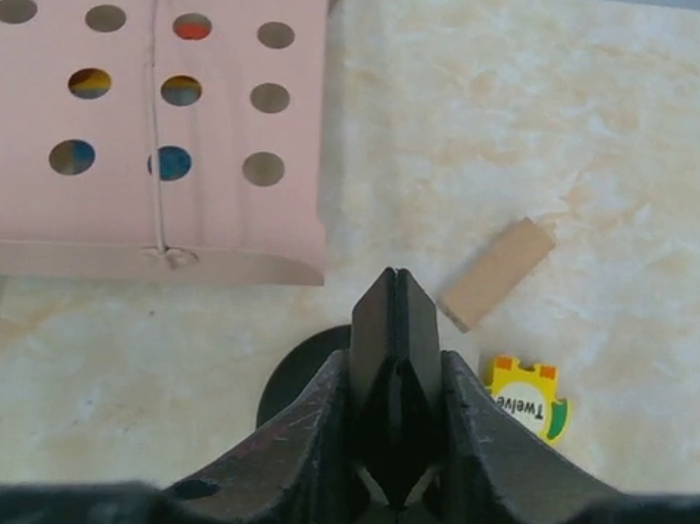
What distance separates the salmon-pink perforated music rack seen at (15, 111) from the camera?
Answer:
It's 12.4 inches away.
Pixel (330, 445) — depth?
Answer:
It's about 3.7 inches away.
what's the gap in depth from pixel (264, 458) to pixel (70, 261)
Answer:
The gap is 6.9 inches.
Which is further into the scene, pixel (425, 124) or pixel (266, 28)?
Answer:
Pixel (425, 124) is further.
For my depth test, please say which of pixel (494, 44) and pixel (336, 414) is the farther object.
Answer:
Pixel (494, 44) is the farther one.
